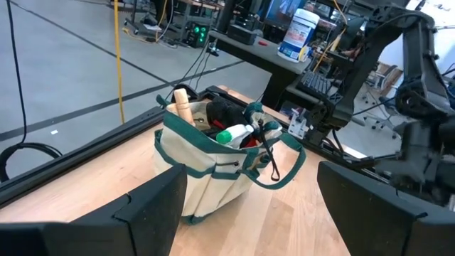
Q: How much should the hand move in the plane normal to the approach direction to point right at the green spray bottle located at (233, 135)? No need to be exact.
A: left 0.01 m, then down 0.05 m
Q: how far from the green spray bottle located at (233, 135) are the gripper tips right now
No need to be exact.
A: approx. 0.18 m
